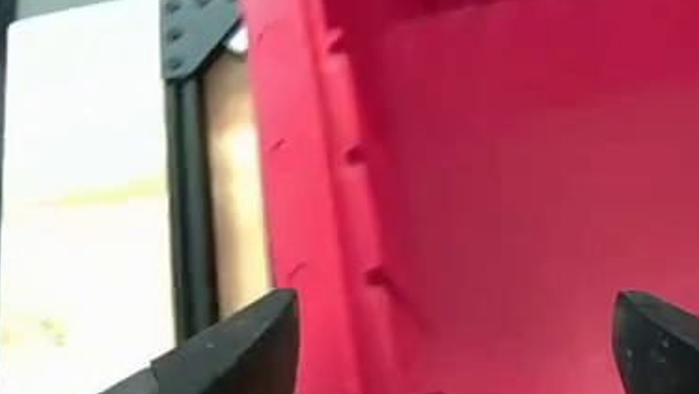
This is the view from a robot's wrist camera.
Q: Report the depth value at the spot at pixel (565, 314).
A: approximately 30.0 cm
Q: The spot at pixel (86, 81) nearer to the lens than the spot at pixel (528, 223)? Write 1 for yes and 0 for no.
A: 0
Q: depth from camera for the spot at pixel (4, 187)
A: approximately 40.2 cm
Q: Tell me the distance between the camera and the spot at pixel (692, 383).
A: approximately 7.7 cm
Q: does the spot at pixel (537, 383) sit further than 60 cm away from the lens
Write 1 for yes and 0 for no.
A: 0
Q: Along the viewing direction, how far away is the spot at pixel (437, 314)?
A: approximately 30.8 cm
